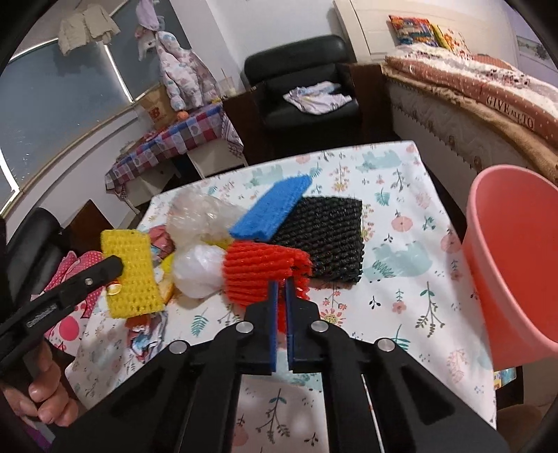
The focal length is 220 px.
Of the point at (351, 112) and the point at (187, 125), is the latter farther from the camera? Yes.
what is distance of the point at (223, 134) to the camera Somewhere near 115.3 centimeters.
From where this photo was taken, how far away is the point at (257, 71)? Its depth is about 128.6 centimeters.
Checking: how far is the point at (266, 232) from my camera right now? Approximately 17.2 centimeters.
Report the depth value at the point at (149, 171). That's 152.4 centimeters.
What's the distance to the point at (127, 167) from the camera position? 134.9 centimeters or so.
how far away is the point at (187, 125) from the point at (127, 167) It's about 69.0 centimeters.
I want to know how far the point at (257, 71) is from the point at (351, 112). My estimate is 84.3 centimeters.
